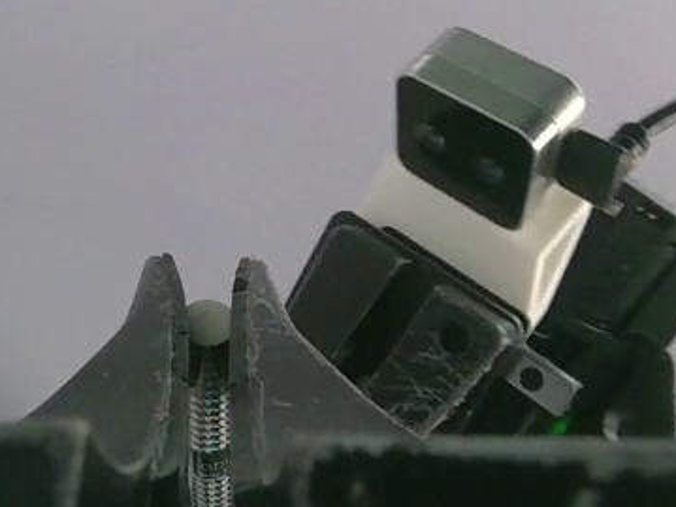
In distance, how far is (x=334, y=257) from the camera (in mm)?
232

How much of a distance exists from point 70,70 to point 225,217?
0.20 metres

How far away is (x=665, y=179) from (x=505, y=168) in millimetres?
504

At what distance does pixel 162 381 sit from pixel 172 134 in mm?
654

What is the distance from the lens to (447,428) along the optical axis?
0.21 metres

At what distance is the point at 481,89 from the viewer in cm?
21.1

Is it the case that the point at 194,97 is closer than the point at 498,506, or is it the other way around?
the point at 498,506

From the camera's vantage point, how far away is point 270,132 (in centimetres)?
70.6

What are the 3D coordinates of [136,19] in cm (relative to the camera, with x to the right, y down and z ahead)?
(-18.1, -21.0, 69.6)

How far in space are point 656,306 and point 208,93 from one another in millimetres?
507

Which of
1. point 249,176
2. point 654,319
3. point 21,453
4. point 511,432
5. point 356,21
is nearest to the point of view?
point 21,453

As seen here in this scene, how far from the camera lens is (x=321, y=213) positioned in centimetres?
71.8

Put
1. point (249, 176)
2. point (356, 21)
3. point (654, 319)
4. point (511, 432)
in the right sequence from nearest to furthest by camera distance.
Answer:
point (511, 432) < point (654, 319) < point (356, 21) < point (249, 176)

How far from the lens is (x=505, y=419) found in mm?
213

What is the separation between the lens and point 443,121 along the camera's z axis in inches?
8.48

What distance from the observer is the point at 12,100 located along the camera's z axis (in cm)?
73.0

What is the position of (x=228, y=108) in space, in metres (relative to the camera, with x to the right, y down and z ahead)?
(-0.098, -0.129, 0.705)

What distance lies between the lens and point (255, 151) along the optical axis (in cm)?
71.2

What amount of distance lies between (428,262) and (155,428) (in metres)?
0.15

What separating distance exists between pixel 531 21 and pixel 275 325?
0.60 metres

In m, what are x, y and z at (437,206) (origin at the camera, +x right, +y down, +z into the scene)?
(0.027, -0.014, 0.234)

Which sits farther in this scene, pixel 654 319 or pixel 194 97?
pixel 194 97

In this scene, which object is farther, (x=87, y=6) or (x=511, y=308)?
(x=87, y=6)
